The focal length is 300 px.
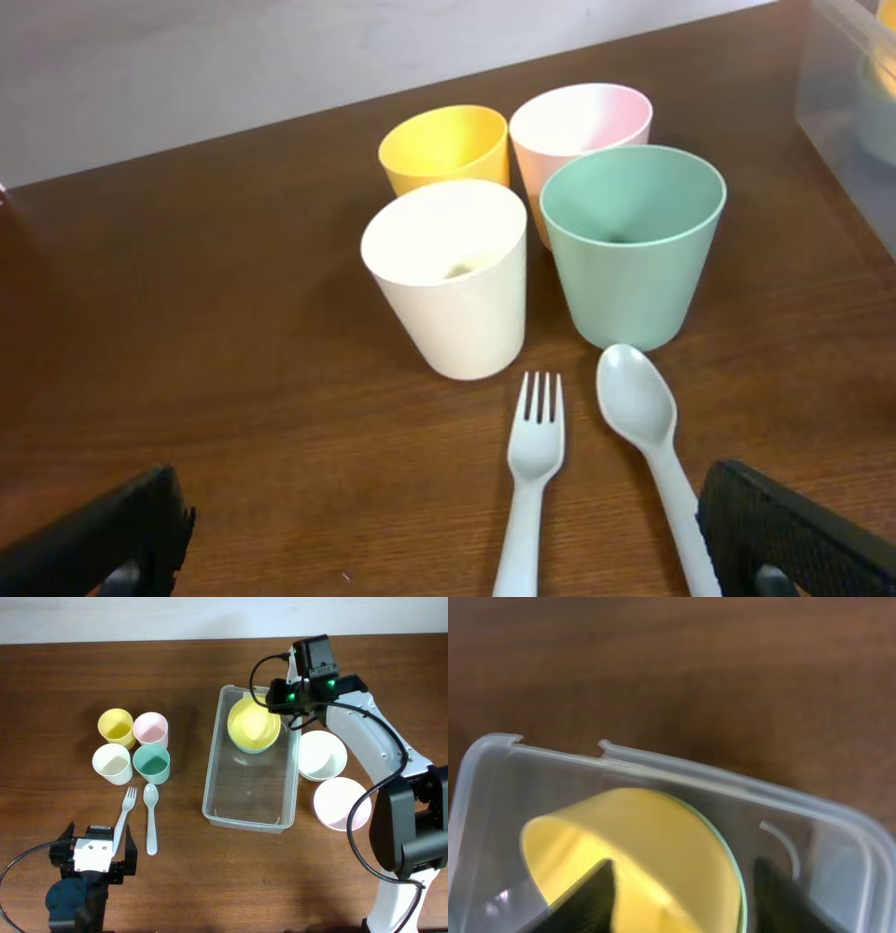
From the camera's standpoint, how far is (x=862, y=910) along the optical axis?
171 millimetres

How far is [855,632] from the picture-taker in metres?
0.185

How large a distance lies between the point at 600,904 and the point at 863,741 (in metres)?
0.174

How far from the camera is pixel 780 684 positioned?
0.649 ft

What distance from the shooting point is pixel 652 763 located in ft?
0.736

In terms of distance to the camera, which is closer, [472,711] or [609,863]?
[609,863]

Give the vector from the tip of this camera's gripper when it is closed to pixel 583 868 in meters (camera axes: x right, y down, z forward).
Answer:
(-0.046, 0.017, 0.057)

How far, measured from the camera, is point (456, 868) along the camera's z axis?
0.928 feet

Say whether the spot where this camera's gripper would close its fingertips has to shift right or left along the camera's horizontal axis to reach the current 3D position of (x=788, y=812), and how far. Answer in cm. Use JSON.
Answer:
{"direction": "right", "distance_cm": 7.2}

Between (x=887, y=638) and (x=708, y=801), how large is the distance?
0.149m

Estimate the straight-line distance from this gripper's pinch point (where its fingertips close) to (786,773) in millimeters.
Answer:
124

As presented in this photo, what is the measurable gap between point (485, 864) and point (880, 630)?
13.86 inches

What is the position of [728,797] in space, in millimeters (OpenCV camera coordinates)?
(38, 21, 202)

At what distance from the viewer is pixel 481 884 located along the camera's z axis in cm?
27.2

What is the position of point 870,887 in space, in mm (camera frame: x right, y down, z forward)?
(114, 71, 171)

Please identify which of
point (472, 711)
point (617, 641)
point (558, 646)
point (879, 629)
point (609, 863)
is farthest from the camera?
point (472, 711)

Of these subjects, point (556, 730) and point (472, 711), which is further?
point (472, 711)

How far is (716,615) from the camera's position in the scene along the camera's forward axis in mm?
217

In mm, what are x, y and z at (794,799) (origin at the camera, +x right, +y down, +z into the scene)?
(77, 22, 188)

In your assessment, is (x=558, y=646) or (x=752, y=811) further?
(x=558, y=646)

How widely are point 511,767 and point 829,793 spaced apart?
255mm

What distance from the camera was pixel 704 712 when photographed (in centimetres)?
21.4

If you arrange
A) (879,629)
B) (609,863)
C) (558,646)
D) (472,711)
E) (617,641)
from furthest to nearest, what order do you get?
(472,711), (558,646), (617,641), (879,629), (609,863)

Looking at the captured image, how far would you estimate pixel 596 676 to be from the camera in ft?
0.815

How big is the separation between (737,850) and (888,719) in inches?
4.73

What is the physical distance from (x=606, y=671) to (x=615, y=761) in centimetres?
7.4

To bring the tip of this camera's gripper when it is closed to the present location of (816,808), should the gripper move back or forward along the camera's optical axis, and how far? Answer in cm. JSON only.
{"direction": "forward", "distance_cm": 8.9}
